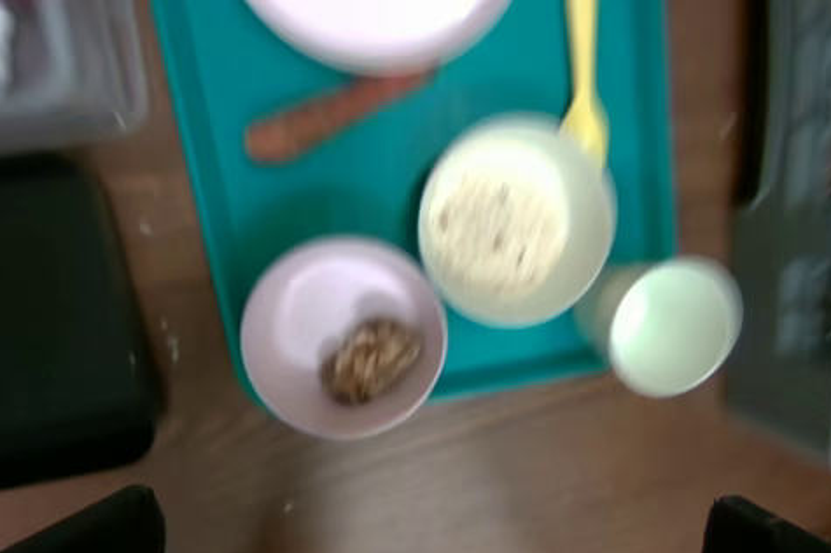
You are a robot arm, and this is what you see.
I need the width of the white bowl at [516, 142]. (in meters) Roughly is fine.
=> Approximately 0.12 m.
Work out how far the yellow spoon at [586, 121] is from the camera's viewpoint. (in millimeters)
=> Approximately 363 mm.
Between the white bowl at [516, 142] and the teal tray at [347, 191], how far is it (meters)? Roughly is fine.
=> Approximately 0.11 m.
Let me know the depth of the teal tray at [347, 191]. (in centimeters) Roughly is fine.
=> Approximately 36 cm.
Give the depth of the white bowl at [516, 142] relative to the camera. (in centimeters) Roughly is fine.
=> Approximately 35 cm.
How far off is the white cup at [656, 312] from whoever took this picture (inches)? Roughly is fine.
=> Approximately 13 in.
